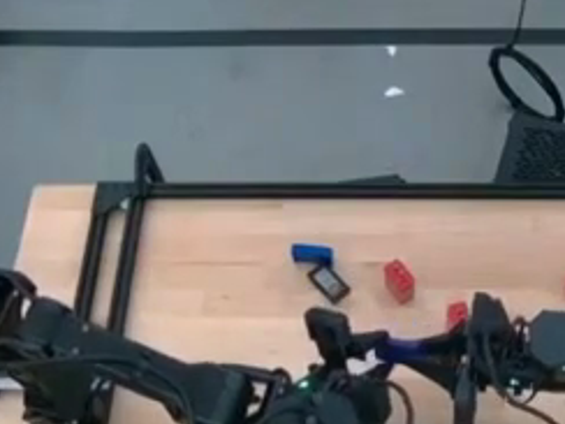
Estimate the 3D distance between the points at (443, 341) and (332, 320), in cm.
14.4
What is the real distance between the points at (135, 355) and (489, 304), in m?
0.368
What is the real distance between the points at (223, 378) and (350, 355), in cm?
15.4
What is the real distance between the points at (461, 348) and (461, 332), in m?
0.022
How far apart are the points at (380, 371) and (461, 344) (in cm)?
10.8
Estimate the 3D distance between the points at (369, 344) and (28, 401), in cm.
41.8
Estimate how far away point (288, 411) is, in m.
0.697
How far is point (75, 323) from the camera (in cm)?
67.6
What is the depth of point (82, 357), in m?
0.673
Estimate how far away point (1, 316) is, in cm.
70.3
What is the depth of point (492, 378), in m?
0.833
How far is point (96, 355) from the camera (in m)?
0.680
